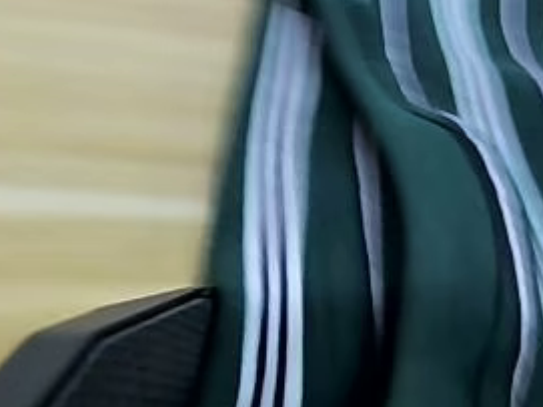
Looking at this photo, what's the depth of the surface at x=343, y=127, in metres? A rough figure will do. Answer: around 0.13 metres
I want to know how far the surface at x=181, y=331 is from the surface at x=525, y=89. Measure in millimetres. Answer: around 123 millimetres
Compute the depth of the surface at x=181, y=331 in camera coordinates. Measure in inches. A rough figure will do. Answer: around 4 inches
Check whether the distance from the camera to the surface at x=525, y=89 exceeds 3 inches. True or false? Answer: true
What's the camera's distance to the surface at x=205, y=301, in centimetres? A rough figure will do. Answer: around 9 centimetres
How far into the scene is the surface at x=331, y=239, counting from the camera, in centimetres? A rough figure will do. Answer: around 12 centimetres
